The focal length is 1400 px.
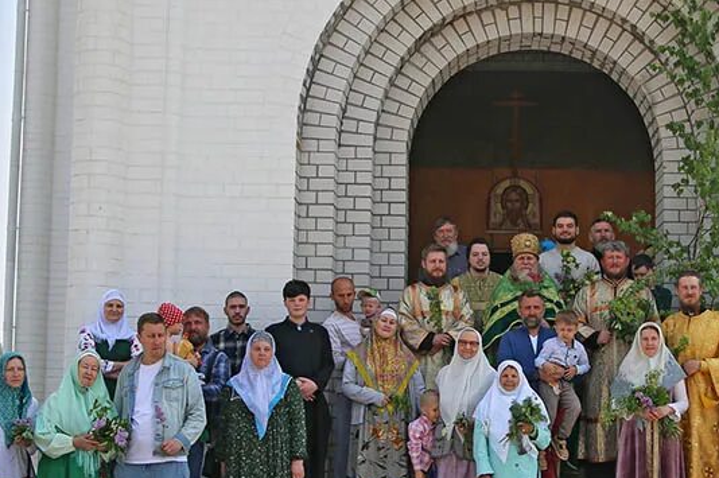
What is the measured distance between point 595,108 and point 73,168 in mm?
4278

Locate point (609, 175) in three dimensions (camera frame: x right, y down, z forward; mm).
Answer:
(2064, -523, 11456)

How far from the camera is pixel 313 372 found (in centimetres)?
923

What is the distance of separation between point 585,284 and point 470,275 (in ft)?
2.72

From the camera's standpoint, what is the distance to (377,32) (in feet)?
35.8

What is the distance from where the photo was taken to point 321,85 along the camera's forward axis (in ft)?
35.2

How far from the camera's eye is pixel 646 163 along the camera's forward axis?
11459 mm

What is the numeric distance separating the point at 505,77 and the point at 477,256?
2.45 metres

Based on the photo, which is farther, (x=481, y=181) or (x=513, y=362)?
(x=481, y=181)

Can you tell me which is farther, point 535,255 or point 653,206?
point 653,206

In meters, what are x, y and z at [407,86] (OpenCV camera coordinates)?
(0.38, -1.21, 11.15)

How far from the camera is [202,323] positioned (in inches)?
377

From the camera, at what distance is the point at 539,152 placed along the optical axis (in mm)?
11533

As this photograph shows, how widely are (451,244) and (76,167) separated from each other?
2766 mm

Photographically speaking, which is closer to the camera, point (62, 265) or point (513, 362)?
point (513, 362)

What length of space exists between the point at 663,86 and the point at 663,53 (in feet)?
1.32

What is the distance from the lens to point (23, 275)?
36.8 ft

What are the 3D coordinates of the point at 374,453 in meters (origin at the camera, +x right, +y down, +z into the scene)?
(0.10, 1.37, 8.99)

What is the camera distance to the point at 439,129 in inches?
458

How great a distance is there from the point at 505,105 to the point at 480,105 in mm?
214

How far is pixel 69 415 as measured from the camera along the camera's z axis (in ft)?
27.4
